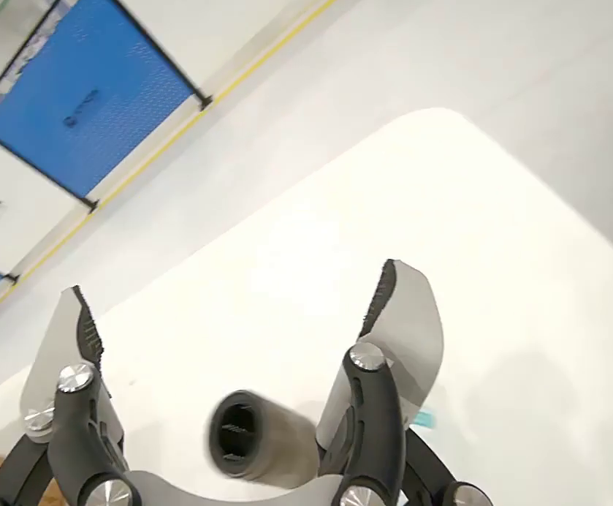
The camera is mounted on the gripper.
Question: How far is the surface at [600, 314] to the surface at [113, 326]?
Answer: approximately 519 millimeters

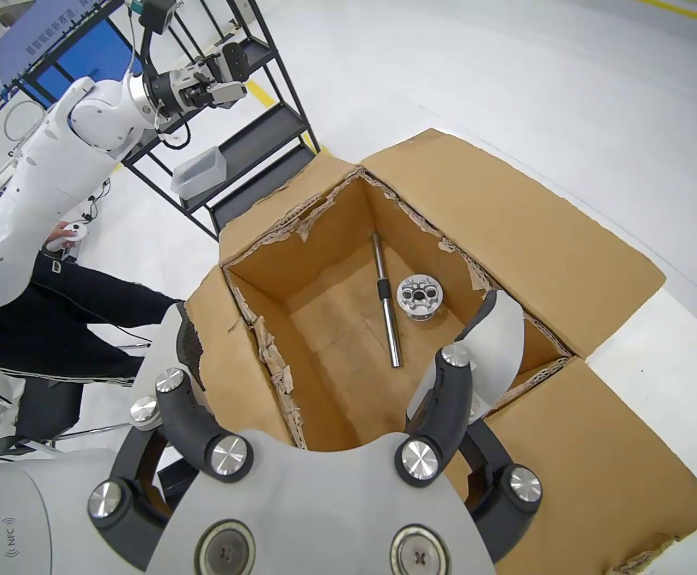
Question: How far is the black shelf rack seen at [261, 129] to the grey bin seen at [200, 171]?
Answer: approximately 388 millimeters

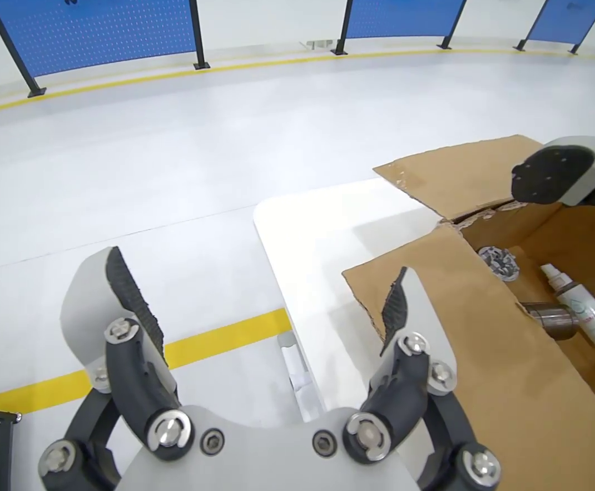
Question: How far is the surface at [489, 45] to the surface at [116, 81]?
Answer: approximately 4531 millimeters

